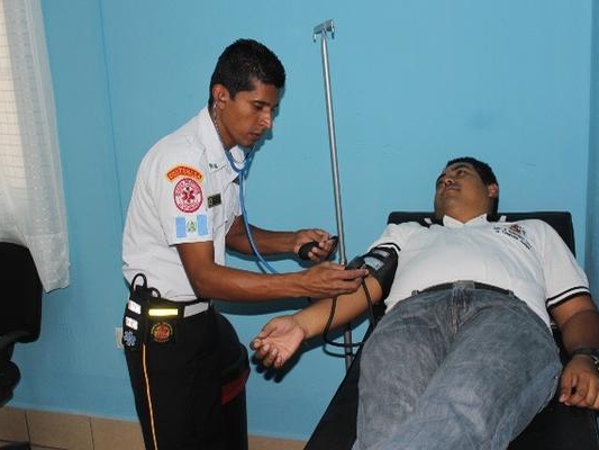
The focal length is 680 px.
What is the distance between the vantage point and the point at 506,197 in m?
2.09

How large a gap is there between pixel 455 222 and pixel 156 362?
3.10ft

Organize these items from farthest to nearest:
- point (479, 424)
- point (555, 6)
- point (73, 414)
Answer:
point (73, 414) > point (555, 6) > point (479, 424)

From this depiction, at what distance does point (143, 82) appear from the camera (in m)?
2.38

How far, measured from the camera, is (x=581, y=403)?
150cm

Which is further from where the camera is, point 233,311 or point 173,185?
point 233,311

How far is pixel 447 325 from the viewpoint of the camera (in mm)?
1712

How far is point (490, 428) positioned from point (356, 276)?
498 millimetres

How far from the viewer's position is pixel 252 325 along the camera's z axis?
8.07 ft

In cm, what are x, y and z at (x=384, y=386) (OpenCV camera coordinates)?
(19, 35, 148)

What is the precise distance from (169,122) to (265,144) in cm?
37

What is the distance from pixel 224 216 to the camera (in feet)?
6.19

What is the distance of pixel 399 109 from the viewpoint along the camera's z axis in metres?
2.13

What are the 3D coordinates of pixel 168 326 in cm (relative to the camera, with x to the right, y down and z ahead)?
(-35, 27, 179)

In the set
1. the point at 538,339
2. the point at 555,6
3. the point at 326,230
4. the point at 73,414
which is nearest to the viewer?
the point at 538,339

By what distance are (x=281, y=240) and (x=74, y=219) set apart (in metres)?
0.93

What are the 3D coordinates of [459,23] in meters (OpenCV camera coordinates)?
(0.47, -0.60, 2.01)

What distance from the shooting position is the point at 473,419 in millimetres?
1284

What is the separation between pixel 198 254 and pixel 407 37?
0.95 m

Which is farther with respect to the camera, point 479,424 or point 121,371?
point 121,371

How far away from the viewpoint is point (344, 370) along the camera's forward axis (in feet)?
7.81

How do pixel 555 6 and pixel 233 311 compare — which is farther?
pixel 233 311

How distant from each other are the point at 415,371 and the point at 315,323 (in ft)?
1.19
